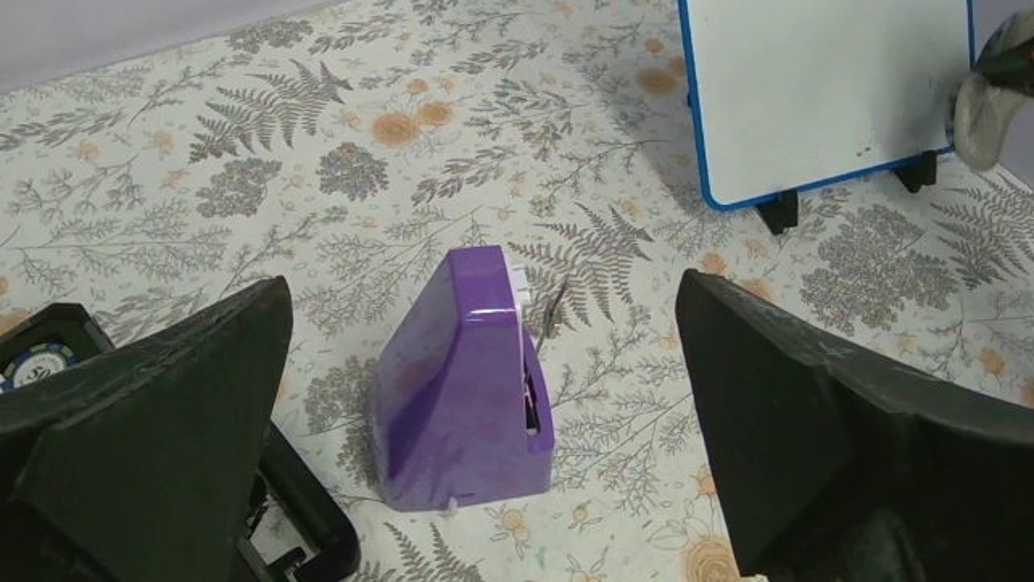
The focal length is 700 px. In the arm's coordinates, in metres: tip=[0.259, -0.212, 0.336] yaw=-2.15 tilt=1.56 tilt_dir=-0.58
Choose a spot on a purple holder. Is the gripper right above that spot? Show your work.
Purple holder: pixel (464, 381)
Where the gripper would land: below the image
Error right in the image: about 0.007 m
Error up in the image: about 0.057 m
Image right, in the arm's axes = (cos(yaw), sin(yaw)) = (cos(-2.15), sin(-2.15)) = (-0.547, -0.837)
Image up, in the arm's axes = (-sin(yaw), cos(yaw)) = (0.837, -0.547)
Move = error right * image right + error up * image up = 0.007 * (-0.547, -0.837) + 0.057 * (0.837, -0.547) = (0.044, -0.037) m
Goal = tip + move = (0.259, -0.212) + (0.044, -0.037) = (0.303, -0.249) m
Length of the move = sqrt(0.044^2 + (-0.037)^2) = 0.057 m
Lined up (within 0.02 m)? 0.057 >= 0.02, so no
